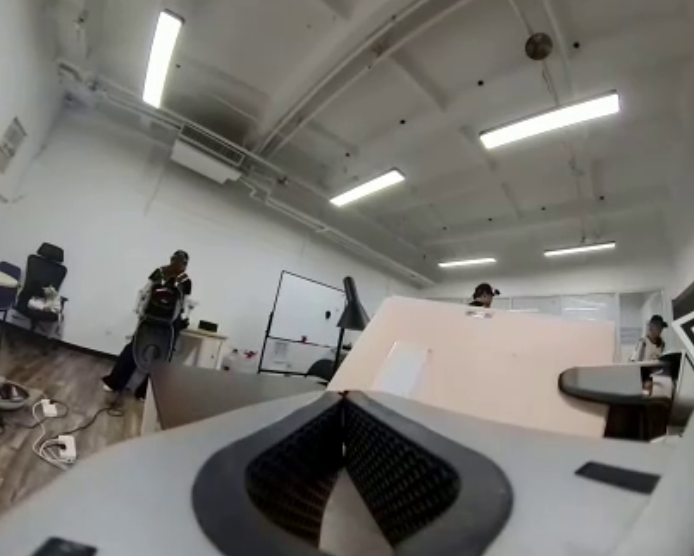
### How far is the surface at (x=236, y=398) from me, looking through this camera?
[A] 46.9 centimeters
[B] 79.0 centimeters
B

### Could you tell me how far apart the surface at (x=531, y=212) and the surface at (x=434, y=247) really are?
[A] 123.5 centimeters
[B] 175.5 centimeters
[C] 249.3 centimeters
C

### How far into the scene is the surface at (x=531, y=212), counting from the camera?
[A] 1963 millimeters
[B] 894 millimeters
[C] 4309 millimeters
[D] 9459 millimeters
C

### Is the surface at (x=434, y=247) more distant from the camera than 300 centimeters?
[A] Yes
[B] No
A

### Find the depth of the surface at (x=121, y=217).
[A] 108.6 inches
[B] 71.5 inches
A

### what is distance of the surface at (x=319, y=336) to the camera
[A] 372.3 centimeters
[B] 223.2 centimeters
A

